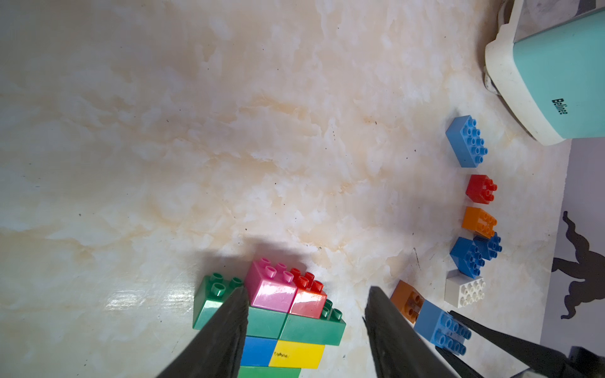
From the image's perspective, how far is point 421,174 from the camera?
0.894 feet

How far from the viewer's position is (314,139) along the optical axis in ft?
0.653

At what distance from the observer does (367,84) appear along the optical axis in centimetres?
22.3

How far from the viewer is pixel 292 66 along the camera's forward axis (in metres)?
0.184

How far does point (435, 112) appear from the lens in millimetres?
277

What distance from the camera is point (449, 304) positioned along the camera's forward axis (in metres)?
0.319

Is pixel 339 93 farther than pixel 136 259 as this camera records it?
Yes

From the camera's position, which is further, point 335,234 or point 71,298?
point 335,234

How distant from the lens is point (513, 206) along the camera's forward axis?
15.77 inches

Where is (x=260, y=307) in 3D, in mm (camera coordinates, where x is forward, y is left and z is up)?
(152, 32, -85)

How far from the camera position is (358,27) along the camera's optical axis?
0.213 meters

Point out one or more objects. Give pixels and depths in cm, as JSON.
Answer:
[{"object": "orange brick", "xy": [408, 302], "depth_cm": 24.8}]

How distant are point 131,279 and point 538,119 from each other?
574mm

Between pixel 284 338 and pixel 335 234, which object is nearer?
pixel 284 338

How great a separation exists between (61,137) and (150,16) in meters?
0.088

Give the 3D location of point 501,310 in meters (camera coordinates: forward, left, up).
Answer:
(0.405, -0.379, -0.232)

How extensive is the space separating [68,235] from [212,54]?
0.470 feet

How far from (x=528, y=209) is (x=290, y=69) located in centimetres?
55.3
